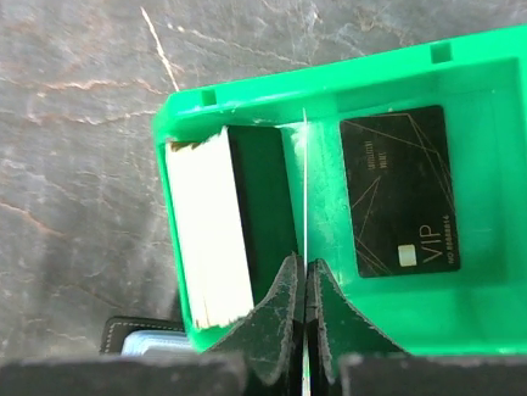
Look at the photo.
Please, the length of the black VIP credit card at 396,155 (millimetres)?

It comes to about 82 millimetres.

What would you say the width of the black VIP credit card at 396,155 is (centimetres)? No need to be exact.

5 centimetres wide.

